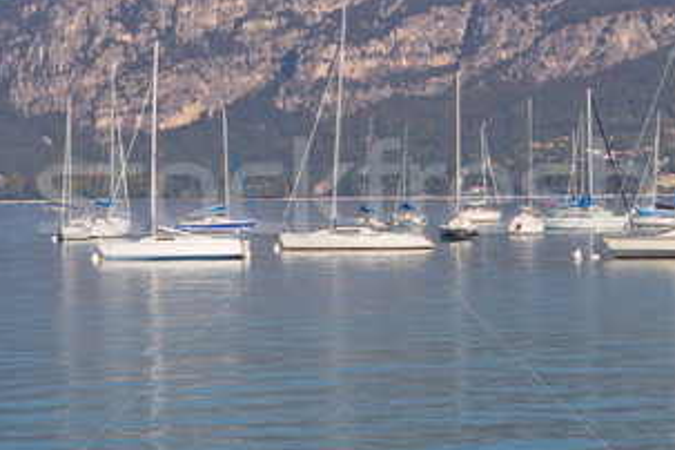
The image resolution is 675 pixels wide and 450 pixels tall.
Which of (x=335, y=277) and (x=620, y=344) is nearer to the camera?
(x=620, y=344)

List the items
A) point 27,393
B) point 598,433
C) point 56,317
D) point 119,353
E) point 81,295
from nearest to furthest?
point 598,433
point 27,393
point 119,353
point 56,317
point 81,295

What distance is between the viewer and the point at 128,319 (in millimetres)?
55618

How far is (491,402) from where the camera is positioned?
3348 centimetres

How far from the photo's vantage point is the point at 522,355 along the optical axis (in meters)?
43.1

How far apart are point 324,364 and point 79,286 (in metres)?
35.4

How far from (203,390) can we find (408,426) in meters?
7.04

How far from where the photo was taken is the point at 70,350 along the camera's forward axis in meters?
45.2

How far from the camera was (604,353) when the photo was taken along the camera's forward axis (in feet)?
142

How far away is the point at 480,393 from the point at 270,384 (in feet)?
16.2

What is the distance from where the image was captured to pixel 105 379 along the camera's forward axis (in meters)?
38.3

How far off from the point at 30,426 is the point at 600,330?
77.9 ft

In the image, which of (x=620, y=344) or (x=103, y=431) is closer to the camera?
(x=103, y=431)

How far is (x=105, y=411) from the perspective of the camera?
32.9 m

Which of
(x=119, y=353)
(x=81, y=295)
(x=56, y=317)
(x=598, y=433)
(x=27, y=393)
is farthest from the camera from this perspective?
(x=81, y=295)

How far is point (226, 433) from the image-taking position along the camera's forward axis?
29.7 meters

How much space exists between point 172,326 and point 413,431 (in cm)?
2391

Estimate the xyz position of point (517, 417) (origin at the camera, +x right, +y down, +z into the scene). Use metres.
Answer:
(3.45, 3.69, 31.29)

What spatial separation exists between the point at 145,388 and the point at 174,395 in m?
1.44

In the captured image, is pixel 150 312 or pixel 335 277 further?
pixel 335 277

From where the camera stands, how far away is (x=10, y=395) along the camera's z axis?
116ft

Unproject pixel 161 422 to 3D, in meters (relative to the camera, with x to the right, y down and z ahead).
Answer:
(-3.36, 3.77, 31.31)

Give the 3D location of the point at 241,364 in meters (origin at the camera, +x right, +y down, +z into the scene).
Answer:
(-2.41, 3.51, 41.19)
